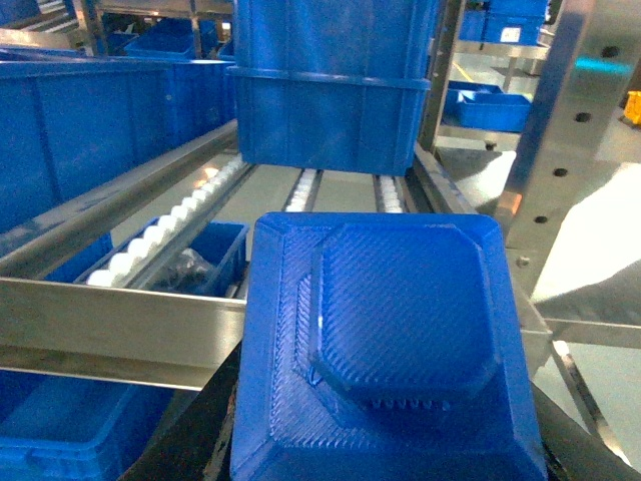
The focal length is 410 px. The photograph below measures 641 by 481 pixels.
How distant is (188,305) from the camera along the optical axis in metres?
0.31

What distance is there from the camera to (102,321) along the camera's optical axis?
325mm

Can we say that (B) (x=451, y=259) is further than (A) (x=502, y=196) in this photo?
No

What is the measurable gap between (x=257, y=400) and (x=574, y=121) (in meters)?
0.38

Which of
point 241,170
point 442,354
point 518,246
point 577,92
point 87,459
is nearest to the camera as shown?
point 442,354

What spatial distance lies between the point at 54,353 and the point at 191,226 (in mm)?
233

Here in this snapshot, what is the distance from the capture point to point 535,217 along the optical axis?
397mm

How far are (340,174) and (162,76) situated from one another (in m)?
0.36

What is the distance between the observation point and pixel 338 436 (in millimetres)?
58

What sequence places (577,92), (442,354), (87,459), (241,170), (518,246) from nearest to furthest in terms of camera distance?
(442,354) < (577,92) < (518,246) < (87,459) < (241,170)

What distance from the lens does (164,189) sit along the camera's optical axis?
2.033 ft

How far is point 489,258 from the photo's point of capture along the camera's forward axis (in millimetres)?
66

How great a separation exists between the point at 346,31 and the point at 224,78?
41.1cm

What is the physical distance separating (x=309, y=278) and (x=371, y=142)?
2.274 feet

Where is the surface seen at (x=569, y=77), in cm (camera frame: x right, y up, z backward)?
(19.0, 13.8, -32.0)

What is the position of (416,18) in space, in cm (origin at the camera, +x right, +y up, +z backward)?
(13.5, 36.2, -62.7)

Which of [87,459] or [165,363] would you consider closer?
[165,363]

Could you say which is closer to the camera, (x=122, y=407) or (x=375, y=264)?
(x=375, y=264)

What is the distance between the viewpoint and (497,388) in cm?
6.0

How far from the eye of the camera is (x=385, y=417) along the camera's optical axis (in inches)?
2.36

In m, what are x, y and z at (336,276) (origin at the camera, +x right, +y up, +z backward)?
(0.001, -0.004, -0.063)

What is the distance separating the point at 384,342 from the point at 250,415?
0.074 ft

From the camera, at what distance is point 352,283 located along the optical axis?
6.3 centimetres
